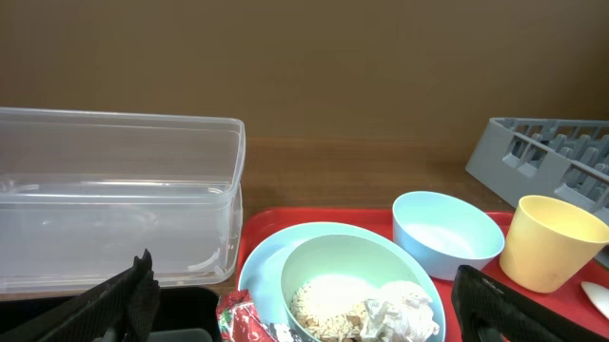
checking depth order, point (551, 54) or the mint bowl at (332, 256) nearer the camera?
The mint bowl at (332, 256).

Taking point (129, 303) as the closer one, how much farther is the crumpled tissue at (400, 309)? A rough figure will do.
Approx. 13 cm.

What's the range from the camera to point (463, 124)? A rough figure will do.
Approx. 68 cm.

